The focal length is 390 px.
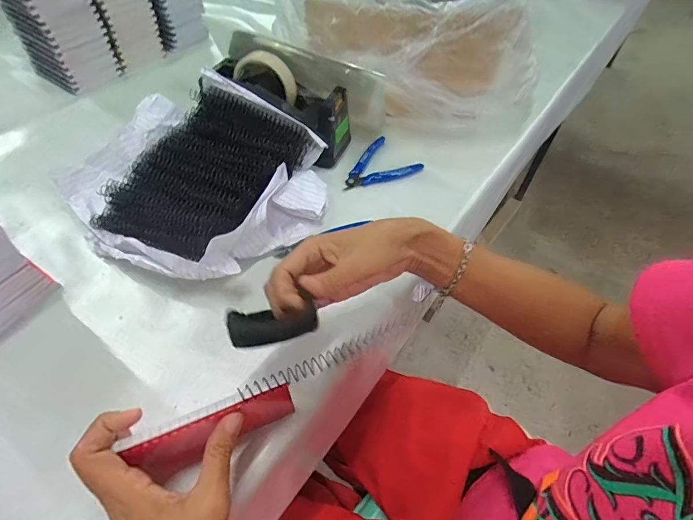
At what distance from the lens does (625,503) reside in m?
0.24

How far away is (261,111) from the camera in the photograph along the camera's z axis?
52.1 centimetres

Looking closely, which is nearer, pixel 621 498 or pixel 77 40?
pixel 621 498

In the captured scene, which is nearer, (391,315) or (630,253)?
(391,315)

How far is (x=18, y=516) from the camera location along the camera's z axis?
0.30 meters

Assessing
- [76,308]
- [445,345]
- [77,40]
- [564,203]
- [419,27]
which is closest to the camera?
[76,308]

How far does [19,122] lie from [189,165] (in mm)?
369

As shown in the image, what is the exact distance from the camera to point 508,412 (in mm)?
1122

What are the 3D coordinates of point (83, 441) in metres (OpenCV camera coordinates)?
(-0.165, 0.113, 0.246)

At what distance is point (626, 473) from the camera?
9.60 inches

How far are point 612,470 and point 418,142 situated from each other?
479mm

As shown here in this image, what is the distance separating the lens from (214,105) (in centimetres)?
51.6

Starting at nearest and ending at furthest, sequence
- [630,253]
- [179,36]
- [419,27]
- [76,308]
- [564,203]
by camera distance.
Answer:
[76,308], [419,27], [179,36], [564,203], [630,253]

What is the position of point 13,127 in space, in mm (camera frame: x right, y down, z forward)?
(-515, -204, 609)

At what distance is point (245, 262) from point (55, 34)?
484 millimetres

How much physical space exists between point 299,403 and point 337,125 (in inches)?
14.34

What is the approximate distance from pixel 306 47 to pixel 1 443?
55.4 cm

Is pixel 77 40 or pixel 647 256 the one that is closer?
pixel 77 40

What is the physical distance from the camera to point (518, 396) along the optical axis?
1120 mm

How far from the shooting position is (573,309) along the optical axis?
0.36 metres

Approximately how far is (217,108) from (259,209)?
7.12 inches

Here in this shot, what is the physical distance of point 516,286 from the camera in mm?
363

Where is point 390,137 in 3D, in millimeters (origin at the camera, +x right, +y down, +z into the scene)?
(67, -187, 601)
